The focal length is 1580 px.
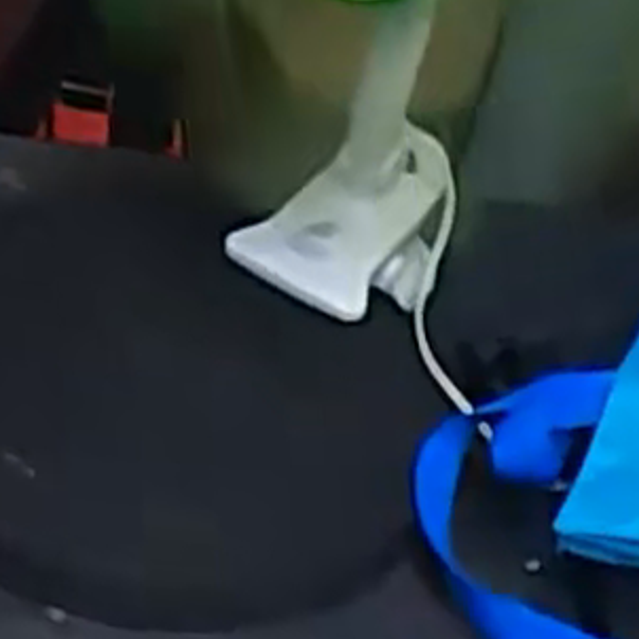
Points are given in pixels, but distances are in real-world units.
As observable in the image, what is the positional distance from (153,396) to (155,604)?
0.373 feet

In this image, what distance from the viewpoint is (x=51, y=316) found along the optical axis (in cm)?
77.2

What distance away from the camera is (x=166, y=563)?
0.678 m

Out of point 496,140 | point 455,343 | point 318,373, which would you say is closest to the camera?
point 318,373

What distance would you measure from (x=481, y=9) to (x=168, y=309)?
0.487 m

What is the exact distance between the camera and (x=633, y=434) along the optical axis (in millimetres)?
716

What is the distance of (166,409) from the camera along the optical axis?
29.02 inches

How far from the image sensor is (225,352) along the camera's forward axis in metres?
0.774

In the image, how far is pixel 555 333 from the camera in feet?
2.898

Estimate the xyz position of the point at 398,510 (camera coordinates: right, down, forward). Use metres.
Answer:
(0.036, 0.088, 0.725)

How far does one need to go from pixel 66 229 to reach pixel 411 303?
188 mm

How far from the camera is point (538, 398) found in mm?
736

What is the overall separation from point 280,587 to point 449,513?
0.098 metres

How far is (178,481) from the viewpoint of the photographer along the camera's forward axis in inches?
27.74

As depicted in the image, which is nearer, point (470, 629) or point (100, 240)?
point (470, 629)

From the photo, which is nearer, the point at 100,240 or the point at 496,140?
the point at 100,240

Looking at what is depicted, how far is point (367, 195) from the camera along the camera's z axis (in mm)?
860

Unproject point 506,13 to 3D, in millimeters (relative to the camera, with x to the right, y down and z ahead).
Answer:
(138, -227, 1211)

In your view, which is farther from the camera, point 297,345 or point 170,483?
point 297,345

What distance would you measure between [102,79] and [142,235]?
2.150 feet

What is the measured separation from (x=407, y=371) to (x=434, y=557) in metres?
0.117

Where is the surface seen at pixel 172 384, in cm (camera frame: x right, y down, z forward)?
(-7.0, 3.1, 74.6)

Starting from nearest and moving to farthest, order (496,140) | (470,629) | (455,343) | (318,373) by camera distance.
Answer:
(470,629)
(318,373)
(455,343)
(496,140)
